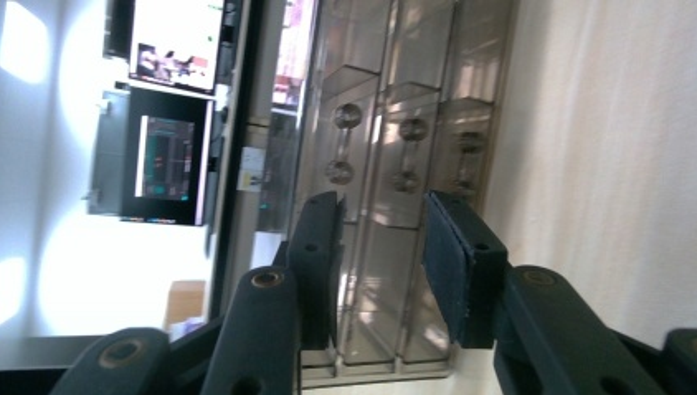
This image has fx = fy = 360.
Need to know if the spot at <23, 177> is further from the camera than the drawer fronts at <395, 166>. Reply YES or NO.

YES.

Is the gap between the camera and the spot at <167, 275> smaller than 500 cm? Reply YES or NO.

YES.

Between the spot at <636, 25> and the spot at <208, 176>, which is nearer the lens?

The spot at <636, 25>.

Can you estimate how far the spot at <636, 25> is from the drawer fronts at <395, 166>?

11 cm.

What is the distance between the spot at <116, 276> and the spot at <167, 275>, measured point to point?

43 cm.

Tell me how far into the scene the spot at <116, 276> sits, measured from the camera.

327 cm.

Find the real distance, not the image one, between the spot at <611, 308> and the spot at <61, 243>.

399 cm.

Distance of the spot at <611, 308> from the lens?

13 cm.

